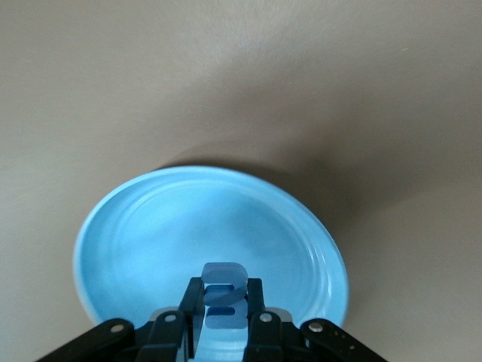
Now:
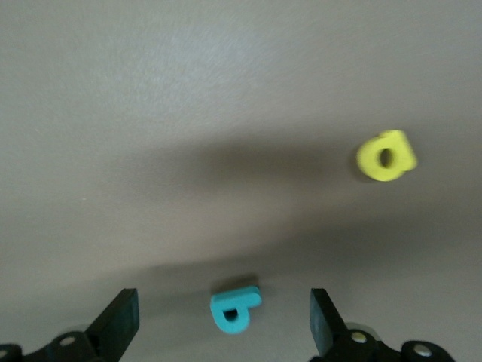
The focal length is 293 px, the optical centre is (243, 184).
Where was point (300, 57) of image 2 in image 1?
out of view
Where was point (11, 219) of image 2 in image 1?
[449, 176]
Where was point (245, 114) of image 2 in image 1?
out of view
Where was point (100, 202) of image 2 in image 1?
out of view
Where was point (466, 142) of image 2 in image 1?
out of view
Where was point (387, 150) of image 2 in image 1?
out of view
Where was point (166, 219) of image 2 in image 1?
out of view
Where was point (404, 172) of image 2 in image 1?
out of view
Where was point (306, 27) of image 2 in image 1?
out of view
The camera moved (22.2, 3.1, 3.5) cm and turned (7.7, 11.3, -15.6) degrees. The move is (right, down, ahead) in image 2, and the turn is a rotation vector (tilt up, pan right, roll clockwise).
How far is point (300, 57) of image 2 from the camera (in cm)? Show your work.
Same point in image 1: out of view, so can't triangulate
Depth ≈ 14.9 cm
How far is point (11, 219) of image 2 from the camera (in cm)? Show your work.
Same point in image 1: (449, 176)
Lens distortion: small
With the camera's turn undone = (449, 176) rotated by (-7.7, -11.3, 15.6) degrees = (366, 257)
Parallax in x = 366 - 11 = 355 px
Pixels from centre = 366 - 243 = 123 px
Depth = (focal length * move right - pixels from centre * move ahead) / parallax = (293 * 22.2 - 123 * 3.5) / 355 = (6504.6 - 430.5) / 355 = 6074.1 / 355 = 17.1 cm
